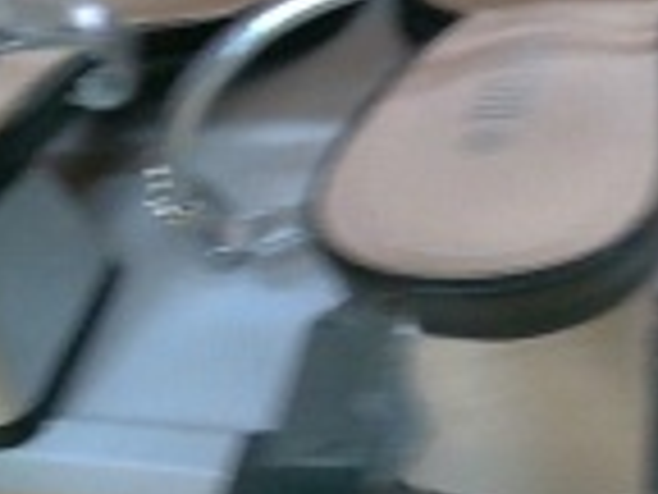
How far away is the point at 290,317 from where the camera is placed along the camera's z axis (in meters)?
0.20

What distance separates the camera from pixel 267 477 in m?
0.07

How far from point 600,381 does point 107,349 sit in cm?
11.7

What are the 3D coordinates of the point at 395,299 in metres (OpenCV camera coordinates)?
(0.008, 0.006, 0.109)

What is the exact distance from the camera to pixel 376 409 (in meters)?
0.08

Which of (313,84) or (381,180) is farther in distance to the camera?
(313,84)

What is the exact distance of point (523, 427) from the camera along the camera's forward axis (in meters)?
0.13

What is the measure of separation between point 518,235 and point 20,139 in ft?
0.30

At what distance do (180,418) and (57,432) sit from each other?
0.02 metres

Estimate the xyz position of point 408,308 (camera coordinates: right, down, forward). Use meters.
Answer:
(0.009, 0.007, 0.112)

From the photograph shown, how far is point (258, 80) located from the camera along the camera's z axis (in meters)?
0.27

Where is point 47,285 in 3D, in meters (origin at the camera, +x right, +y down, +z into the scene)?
(-0.052, 0.008, 0.193)

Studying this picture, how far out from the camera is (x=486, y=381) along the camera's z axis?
126mm

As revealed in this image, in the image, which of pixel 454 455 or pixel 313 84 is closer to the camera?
pixel 454 455

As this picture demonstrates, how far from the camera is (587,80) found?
0.16 meters

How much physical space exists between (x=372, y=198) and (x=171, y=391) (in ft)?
0.24

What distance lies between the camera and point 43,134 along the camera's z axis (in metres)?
0.18

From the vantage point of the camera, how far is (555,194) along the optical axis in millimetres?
128

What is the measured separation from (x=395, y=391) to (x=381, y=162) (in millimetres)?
63

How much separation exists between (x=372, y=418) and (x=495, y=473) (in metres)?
0.07
